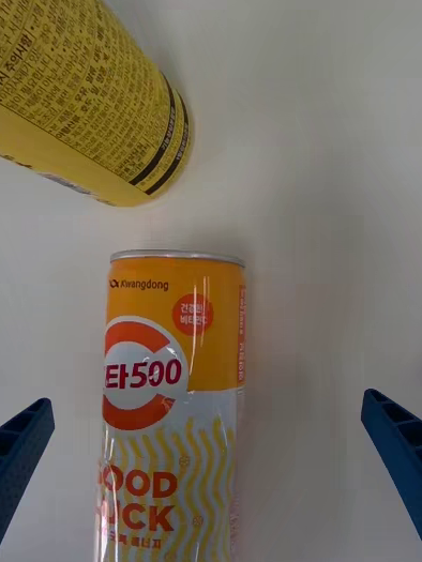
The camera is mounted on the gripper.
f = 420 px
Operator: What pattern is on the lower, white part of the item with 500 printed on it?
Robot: Yellow wavy lines
Operator: Can you tell how far the can at x=174, y=434 is from the camera? Tell me briefly.
Robot: Around 13.3 cm.
Operator: I want to know how far the point at x=340, y=535 is from the can at x=174, y=434. Tell me briefly.
Robot: About 8.2 cm, straight-line.
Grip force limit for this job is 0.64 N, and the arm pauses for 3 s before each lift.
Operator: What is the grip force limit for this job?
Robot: The grip force limit is 0.64 N.
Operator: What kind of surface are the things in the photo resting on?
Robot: They are on a plain, pale grey or white surface.
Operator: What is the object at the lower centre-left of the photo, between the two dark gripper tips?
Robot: A drink can
